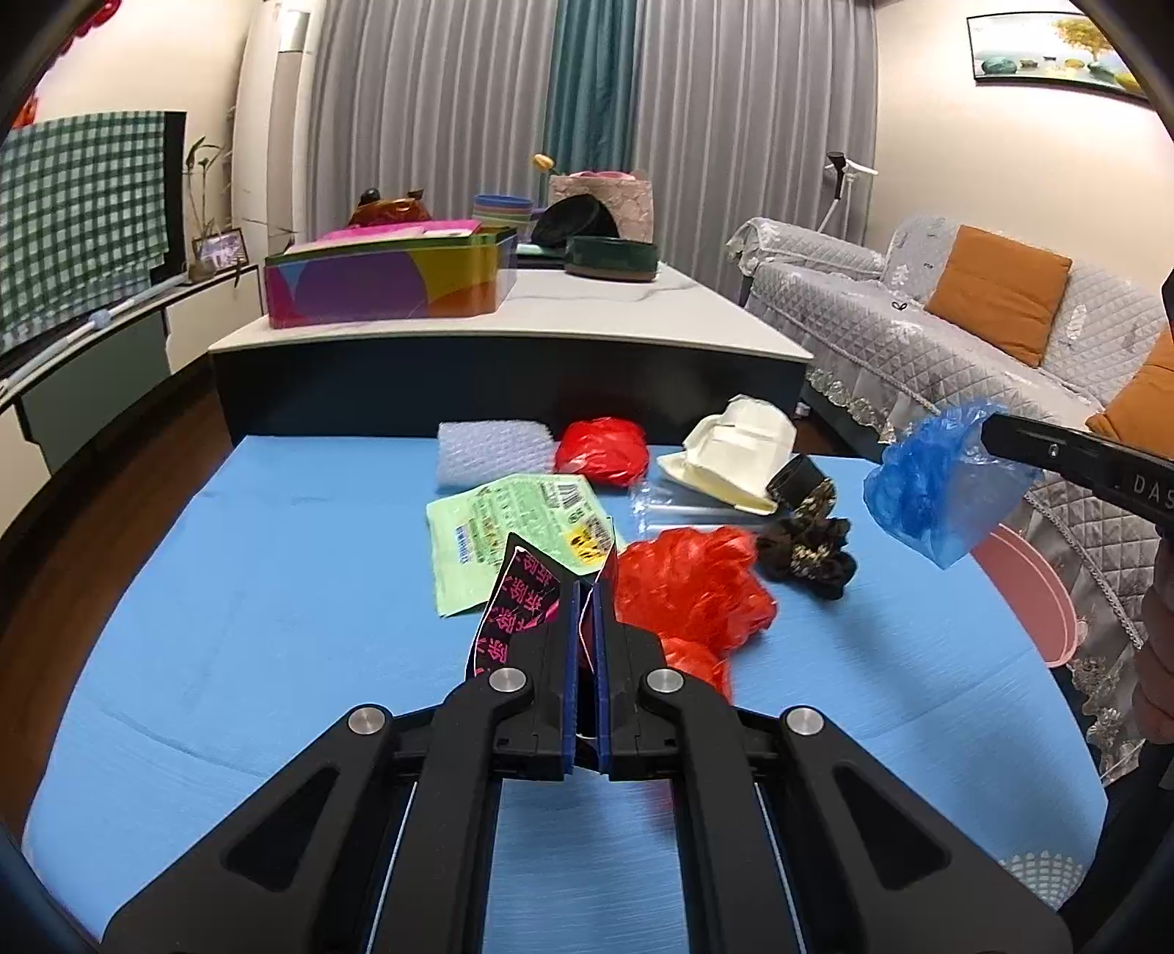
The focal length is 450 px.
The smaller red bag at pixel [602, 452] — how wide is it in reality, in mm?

73 millimetres

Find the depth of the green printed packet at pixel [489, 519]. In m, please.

0.283 metres

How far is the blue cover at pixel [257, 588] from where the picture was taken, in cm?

22.4 centimetres

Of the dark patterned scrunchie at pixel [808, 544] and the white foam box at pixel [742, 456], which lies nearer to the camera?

The dark patterned scrunchie

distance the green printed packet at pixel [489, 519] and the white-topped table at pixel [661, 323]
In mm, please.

245 millimetres

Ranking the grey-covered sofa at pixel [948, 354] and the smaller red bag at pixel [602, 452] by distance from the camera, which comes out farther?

The grey-covered sofa

